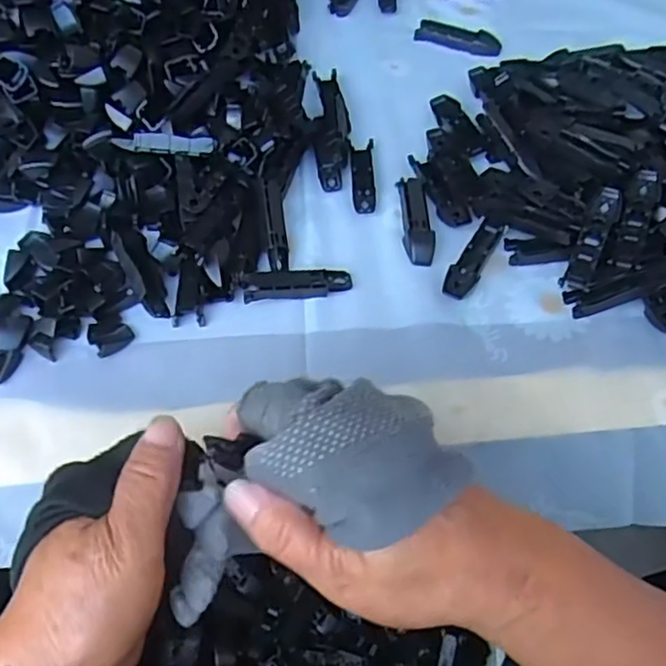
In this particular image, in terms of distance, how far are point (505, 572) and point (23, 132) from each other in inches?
15.89

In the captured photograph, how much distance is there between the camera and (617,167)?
417mm

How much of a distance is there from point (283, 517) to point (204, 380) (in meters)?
0.15

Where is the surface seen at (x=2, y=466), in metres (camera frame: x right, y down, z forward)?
(-0.170, 0.069, 0.349)

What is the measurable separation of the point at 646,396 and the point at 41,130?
1.359 ft

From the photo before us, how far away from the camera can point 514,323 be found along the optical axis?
0.40 meters

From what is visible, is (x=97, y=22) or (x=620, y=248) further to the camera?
(x=97, y=22)

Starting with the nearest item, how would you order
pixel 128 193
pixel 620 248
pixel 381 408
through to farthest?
pixel 381 408, pixel 620 248, pixel 128 193

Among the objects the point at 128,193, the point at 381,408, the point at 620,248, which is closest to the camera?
the point at 381,408

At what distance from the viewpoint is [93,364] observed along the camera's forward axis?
386 mm

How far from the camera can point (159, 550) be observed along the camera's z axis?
26.1 cm

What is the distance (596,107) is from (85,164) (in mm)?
342

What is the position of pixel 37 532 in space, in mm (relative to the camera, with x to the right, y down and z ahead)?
(-114, 77, 261)

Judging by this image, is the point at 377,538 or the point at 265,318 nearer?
the point at 377,538

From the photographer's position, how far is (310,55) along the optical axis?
53.2cm

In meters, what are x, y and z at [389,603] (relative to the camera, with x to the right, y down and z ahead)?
(0.021, 0.101, 0.251)

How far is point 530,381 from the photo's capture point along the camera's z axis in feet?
1.25

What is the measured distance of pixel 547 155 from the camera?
17.24 inches

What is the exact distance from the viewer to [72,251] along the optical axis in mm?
410

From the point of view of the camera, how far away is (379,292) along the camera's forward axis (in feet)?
1.34

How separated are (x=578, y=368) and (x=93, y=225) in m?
0.31

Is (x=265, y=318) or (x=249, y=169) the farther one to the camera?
(x=249, y=169)

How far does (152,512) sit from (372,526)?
0.285ft
